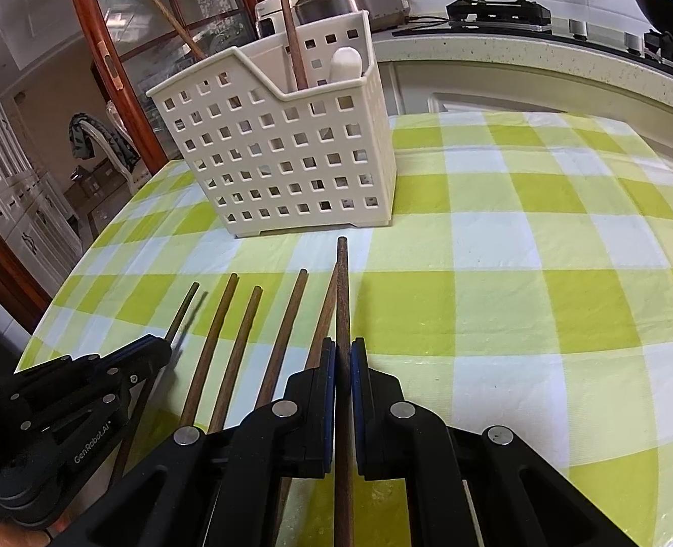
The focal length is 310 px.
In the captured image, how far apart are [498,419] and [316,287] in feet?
0.434

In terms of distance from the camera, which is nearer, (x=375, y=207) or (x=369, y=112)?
(x=369, y=112)

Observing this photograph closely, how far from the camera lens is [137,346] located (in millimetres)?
161

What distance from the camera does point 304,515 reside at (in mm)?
106

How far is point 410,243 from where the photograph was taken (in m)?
0.204

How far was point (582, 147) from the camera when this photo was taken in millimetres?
235

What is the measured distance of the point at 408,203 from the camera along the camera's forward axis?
23.4 cm

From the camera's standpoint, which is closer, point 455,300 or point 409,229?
point 455,300

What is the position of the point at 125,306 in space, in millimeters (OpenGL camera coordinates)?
(-200, -32, -248)

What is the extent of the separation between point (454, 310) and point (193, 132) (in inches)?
8.05

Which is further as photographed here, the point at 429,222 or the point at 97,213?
the point at 97,213

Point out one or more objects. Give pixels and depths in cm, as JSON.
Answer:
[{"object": "chopsticks", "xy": [241, 346], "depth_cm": 17.9}, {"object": "basket", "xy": [284, 151], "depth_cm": 18.8}]

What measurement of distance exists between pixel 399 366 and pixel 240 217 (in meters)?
0.171

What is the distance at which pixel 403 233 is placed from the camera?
21.2cm

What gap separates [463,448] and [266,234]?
0.736 ft

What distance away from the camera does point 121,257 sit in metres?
0.323

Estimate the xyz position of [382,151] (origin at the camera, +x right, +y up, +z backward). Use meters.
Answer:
(0.030, 0.079, -0.192)

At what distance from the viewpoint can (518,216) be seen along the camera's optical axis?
194mm
